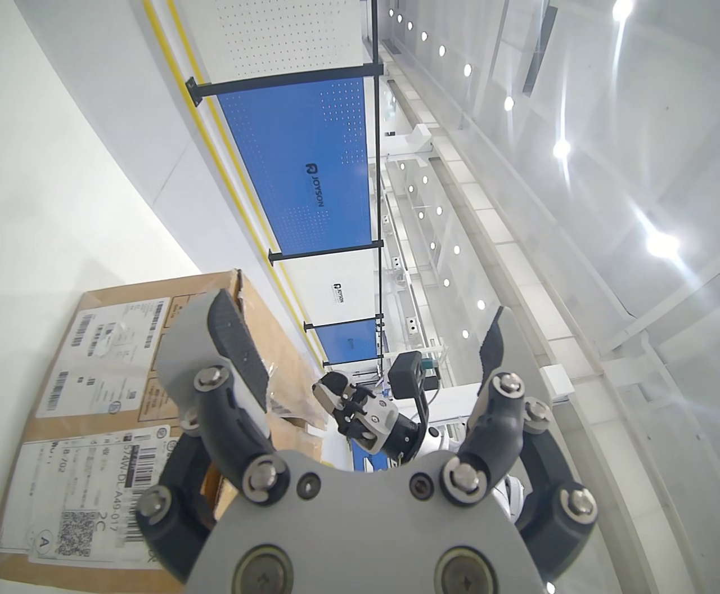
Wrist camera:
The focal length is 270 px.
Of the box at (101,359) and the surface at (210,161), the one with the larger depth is the surface at (210,161).
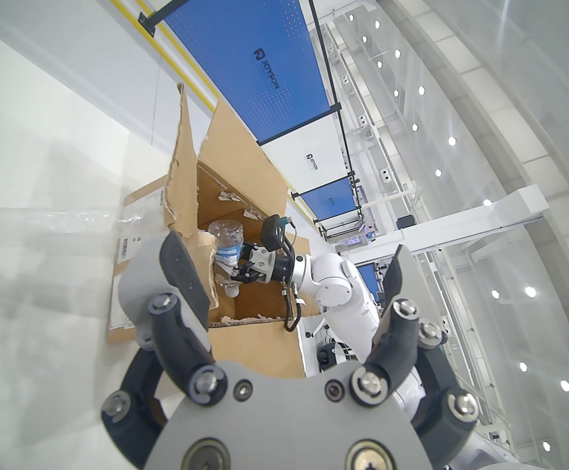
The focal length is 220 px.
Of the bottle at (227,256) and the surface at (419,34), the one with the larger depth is the surface at (419,34).
